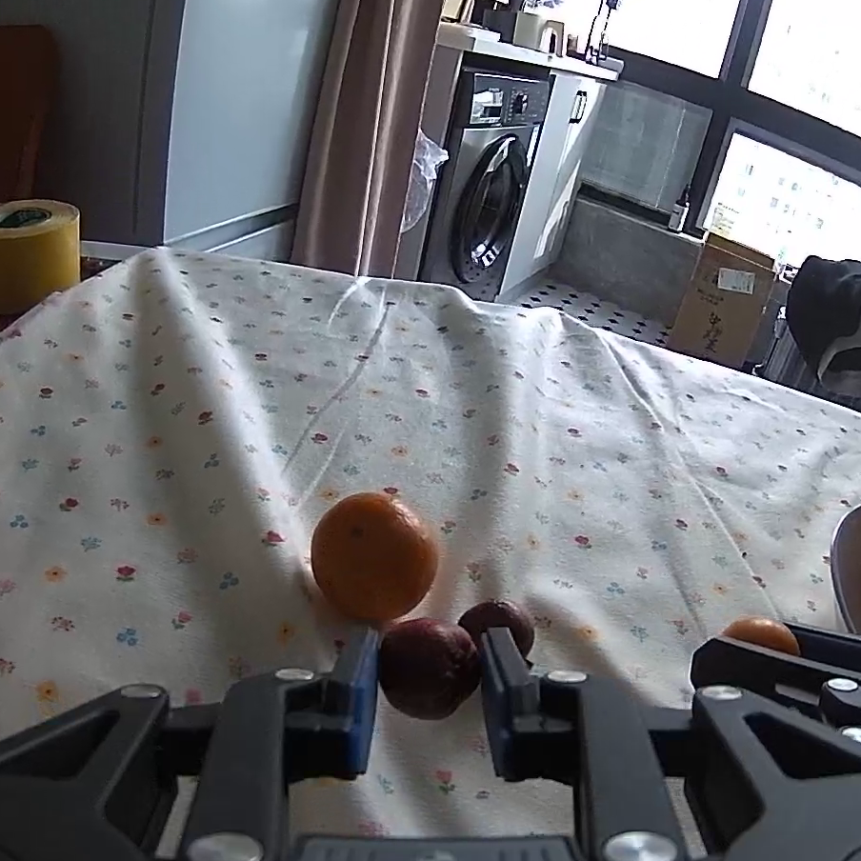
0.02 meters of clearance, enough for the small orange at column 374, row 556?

no

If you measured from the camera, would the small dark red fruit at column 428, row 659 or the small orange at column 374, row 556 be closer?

the small dark red fruit

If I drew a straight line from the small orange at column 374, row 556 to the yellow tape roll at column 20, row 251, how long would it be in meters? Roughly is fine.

approximately 0.30 meters

